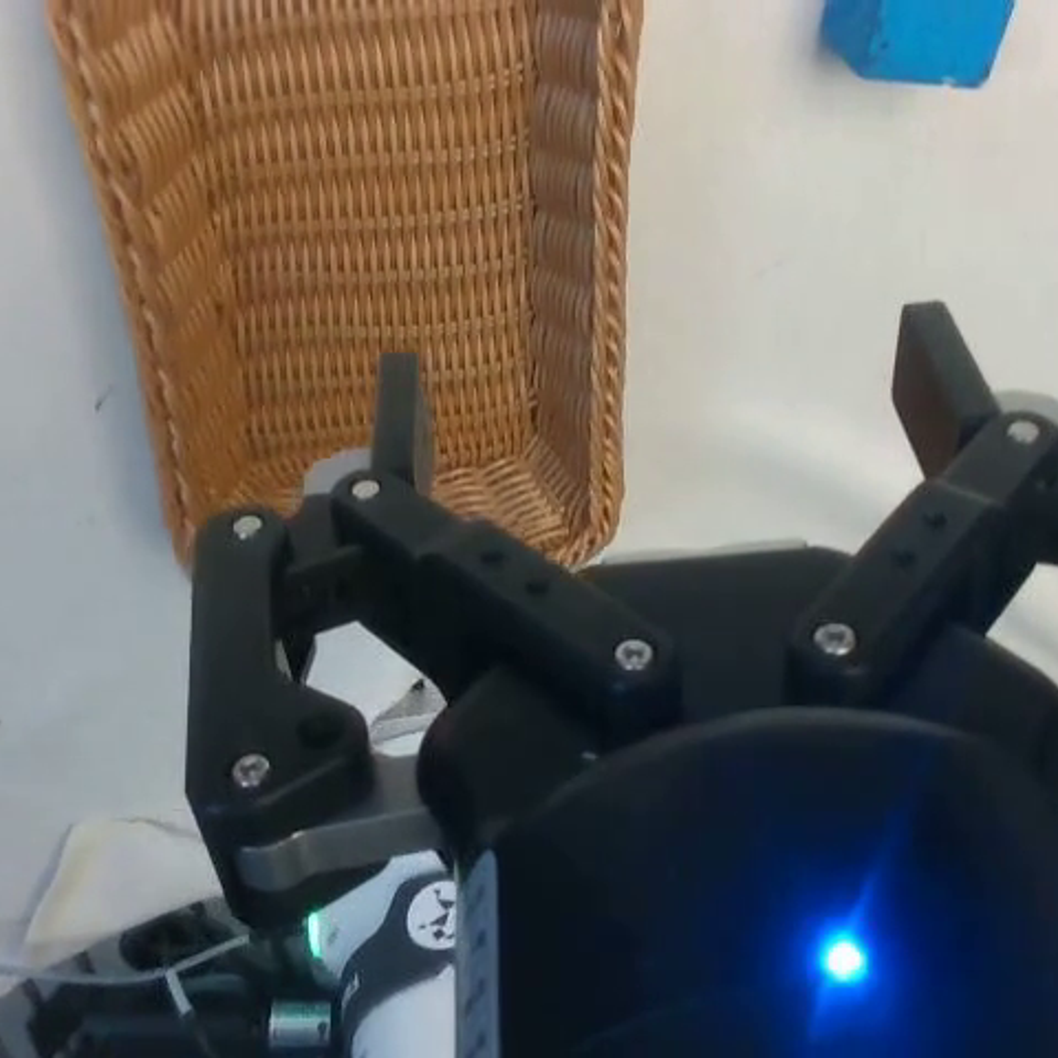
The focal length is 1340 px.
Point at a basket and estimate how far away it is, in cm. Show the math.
Position in the image: (362, 245)
Opposite edges: (122, 281), (622, 281)
Span in the image = 622 - 122 = 500 px
Physical span ≈ 18.5 cm
Depth = focal length × physical span / span in the image = 1340 × 18.5 / 500 = 49.6 cm
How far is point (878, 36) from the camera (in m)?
0.479
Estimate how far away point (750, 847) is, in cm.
11.2
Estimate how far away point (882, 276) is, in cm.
59.7
